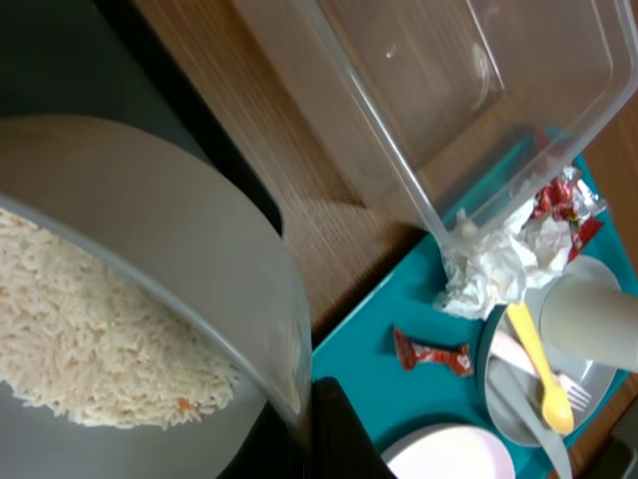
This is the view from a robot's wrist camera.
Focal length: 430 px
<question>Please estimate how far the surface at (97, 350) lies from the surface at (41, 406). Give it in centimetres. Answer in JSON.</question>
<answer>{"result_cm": 2.4}</answer>
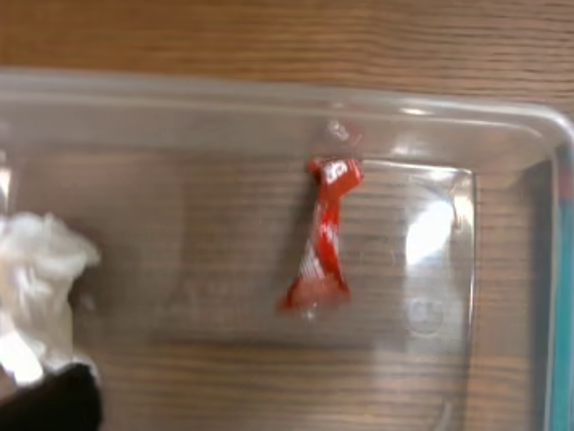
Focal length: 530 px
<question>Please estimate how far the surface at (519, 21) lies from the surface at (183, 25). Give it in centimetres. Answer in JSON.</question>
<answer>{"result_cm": 17.9}</answer>
